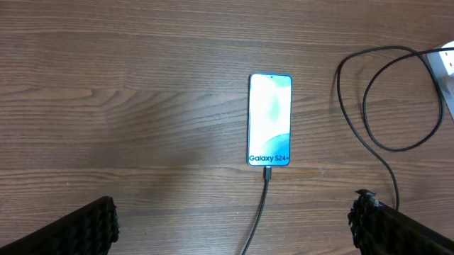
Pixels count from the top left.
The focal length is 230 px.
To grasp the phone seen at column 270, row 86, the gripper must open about 7.4 centimeters.
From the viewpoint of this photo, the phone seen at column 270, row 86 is 39.4 centimeters away.
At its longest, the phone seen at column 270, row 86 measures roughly 15.6 centimeters.
